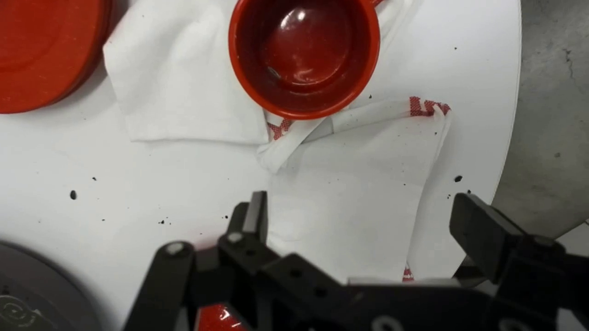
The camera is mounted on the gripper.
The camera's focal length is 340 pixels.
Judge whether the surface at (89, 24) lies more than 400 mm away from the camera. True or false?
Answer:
false
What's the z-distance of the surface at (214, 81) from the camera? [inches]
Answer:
That's 12.1 in.
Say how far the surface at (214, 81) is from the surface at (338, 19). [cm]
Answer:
Roughly 12.1 cm.
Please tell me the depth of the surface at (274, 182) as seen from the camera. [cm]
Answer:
Estimated at 34.7 cm.
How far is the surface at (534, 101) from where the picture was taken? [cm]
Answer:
Roughly 100.4 cm.
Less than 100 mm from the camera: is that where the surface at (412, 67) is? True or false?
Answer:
false
